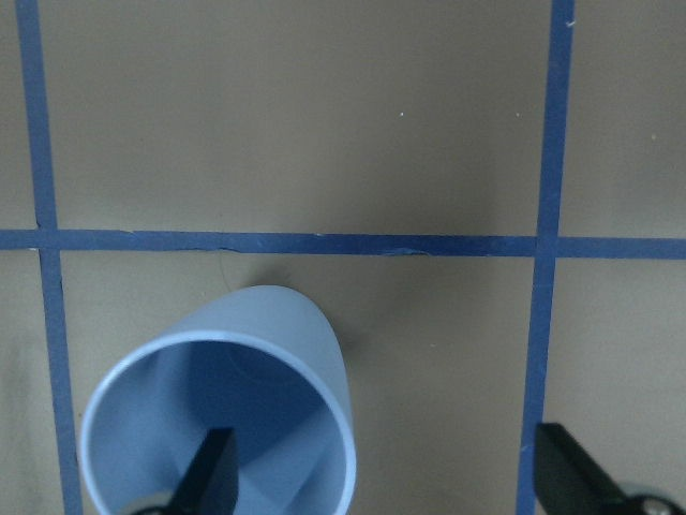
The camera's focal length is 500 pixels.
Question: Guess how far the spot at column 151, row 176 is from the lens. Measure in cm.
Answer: 22.9 cm

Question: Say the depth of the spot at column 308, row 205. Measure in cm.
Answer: 22.9 cm

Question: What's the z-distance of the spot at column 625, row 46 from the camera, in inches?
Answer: 8.5 in

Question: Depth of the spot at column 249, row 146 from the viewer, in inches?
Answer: 8.9 in

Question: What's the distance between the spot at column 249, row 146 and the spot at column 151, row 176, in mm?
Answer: 47 mm

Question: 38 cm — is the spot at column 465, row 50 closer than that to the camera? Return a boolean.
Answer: true

